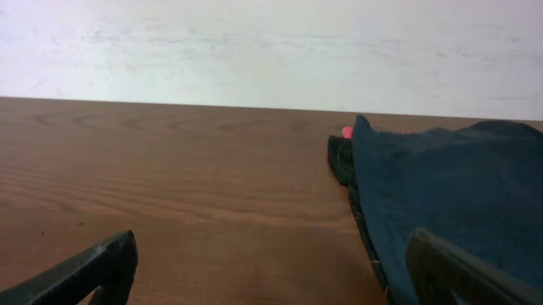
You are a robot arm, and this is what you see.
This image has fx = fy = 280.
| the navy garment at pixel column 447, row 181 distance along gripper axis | 24.2 centimeters |
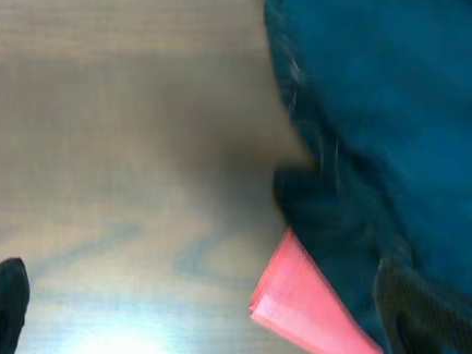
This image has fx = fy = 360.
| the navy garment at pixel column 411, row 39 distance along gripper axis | 29.2 centimeters |
